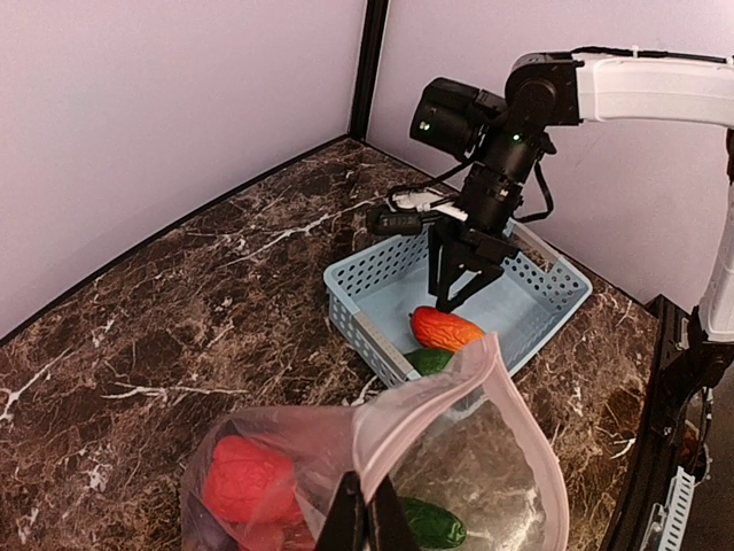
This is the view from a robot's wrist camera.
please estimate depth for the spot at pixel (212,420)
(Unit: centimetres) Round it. Around 37cm.
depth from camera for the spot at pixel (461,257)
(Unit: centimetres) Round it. Somewhere near 36cm.
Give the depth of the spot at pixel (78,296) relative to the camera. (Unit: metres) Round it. I'd estimate 0.44m.
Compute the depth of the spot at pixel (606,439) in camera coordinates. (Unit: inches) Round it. I'd say 16in.
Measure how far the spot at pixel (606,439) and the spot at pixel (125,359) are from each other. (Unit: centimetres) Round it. It comes to 59cm.
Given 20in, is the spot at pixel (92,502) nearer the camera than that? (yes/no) Yes
